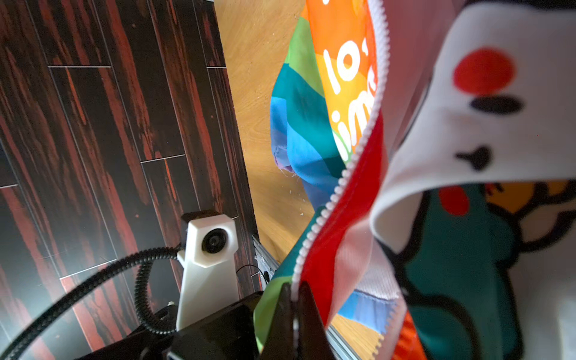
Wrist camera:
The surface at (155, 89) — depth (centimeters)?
55.6 cm or so.
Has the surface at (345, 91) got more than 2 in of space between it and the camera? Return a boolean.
True
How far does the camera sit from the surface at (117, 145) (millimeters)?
I'd estimate 527 mm.
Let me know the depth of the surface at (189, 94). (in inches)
That's 23.5 in.
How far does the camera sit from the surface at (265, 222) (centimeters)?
The surface at (265, 222) sits about 57.5 cm away.
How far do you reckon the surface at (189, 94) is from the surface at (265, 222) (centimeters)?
Close to 41.9 cm.
